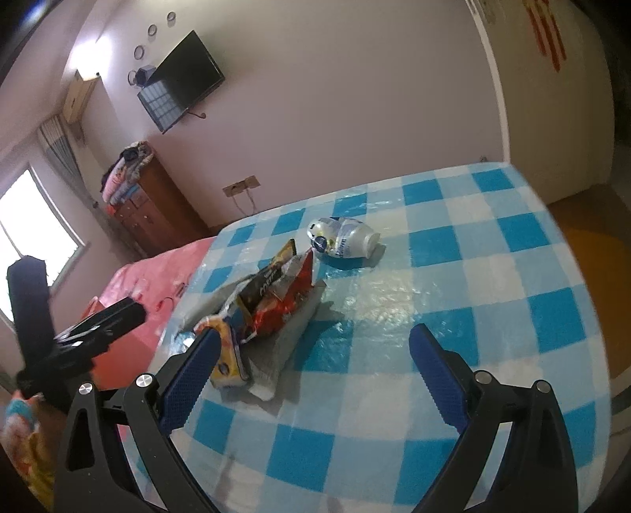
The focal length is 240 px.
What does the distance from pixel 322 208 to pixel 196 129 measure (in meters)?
1.561

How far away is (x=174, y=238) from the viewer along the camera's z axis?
1920mm

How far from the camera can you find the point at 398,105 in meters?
1.019

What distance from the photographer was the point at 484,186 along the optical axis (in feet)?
0.882

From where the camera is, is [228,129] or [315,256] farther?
[228,129]

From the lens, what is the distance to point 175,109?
1.181 meters

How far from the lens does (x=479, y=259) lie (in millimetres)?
209

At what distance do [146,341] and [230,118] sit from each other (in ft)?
4.449

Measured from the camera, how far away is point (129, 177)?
4.567ft

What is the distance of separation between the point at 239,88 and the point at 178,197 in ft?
3.854

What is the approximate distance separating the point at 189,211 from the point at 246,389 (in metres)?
2.154

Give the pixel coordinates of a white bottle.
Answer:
[345,238]

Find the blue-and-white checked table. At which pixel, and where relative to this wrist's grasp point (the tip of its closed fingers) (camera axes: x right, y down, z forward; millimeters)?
[454, 276], offset (133, -22, 83)

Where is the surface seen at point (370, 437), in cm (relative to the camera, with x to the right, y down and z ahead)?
(4.0, 13.5, 14.9)

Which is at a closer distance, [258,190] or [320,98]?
[320,98]

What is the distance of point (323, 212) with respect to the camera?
15.36 inches

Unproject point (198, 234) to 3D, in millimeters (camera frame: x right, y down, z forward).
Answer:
(-1114, -261, 2070)

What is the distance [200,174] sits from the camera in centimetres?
170.0

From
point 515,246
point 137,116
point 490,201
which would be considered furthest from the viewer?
point 137,116
